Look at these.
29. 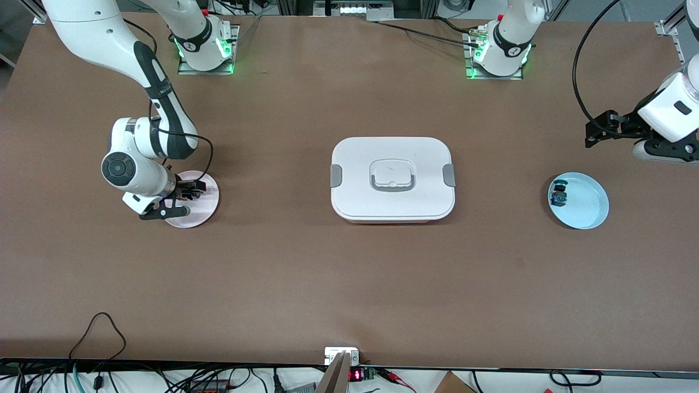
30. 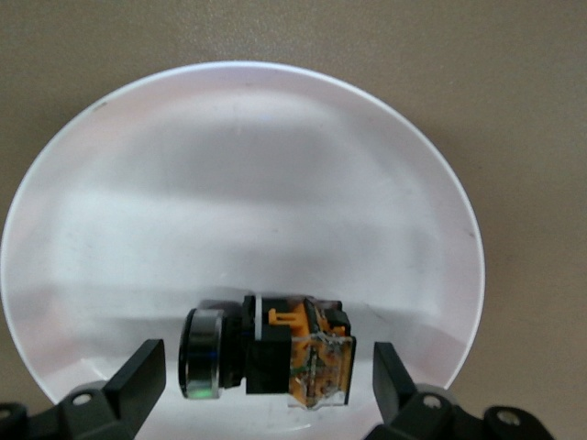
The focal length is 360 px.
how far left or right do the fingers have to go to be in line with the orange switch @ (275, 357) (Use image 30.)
3 mm right
